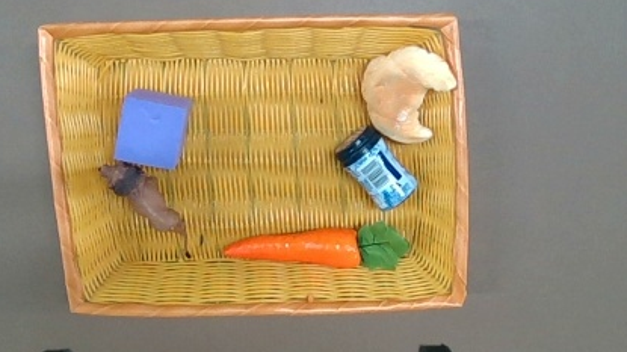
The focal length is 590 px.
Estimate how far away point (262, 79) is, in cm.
60.8
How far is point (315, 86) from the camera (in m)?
0.609
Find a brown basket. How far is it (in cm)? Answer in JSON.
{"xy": [272, 83], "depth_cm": 60.8}
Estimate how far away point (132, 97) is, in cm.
54.6
